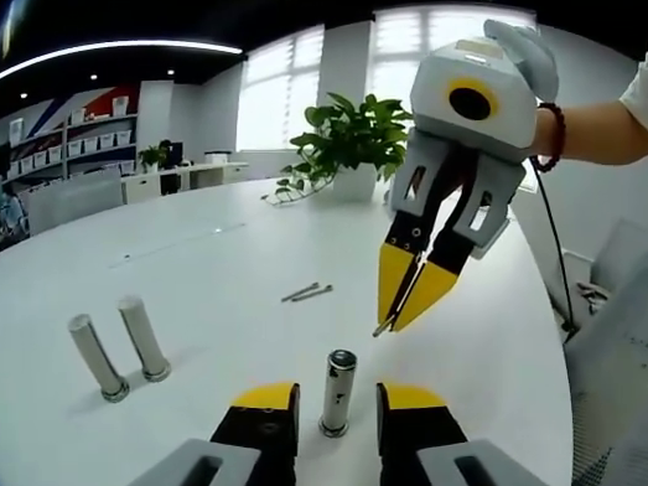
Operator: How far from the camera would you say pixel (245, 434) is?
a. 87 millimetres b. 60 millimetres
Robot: b
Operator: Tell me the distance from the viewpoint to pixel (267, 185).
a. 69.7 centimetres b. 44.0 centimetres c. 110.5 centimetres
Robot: c
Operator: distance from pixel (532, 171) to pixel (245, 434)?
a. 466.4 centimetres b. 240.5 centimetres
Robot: b
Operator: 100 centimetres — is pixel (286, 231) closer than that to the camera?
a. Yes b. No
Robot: a
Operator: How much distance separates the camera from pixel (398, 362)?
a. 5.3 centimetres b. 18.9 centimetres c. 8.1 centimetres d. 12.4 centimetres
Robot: b
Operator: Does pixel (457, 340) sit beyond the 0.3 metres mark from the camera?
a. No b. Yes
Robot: a
